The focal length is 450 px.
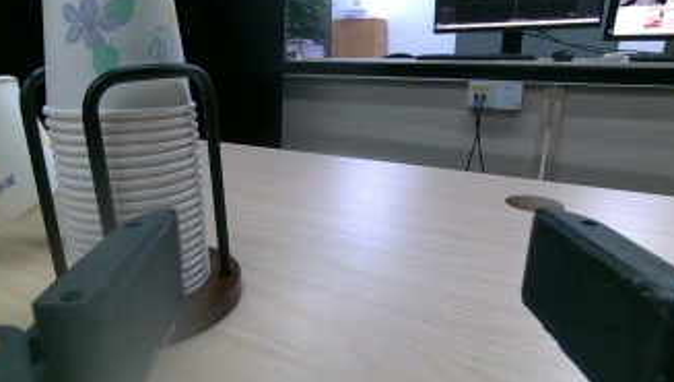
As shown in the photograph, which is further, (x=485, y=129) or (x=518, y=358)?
(x=485, y=129)

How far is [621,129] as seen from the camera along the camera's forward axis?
1380 mm

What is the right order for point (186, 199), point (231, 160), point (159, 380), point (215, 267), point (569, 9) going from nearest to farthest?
point (159, 380), point (186, 199), point (215, 267), point (231, 160), point (569, 9)

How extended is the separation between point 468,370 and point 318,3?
13.856 ft

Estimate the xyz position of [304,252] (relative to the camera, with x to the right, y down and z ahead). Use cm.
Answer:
(-2.3, 4.3, 31.2)

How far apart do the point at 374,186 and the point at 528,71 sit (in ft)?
3.791

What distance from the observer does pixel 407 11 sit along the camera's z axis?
12.512ft

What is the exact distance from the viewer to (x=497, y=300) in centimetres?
25.6

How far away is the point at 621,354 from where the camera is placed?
0.242ft

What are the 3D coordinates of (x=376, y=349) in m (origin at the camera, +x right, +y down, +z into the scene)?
(0.018, 0.075, 0.211)

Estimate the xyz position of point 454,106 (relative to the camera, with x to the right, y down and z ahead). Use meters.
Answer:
(0.397, -0.287, 1.556)

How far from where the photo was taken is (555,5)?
1.661 m

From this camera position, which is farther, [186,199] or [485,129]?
[485,129]

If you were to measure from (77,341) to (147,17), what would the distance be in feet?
0.573

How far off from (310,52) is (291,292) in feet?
5.874

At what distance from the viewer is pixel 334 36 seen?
4.081 m

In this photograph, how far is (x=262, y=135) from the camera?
1500mm

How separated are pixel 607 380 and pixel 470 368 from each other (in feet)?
0.432

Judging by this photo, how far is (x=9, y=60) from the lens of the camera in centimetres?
106.5

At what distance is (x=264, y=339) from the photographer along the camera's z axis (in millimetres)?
217

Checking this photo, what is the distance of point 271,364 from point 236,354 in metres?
0.018

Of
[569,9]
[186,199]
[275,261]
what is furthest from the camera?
[569,9]
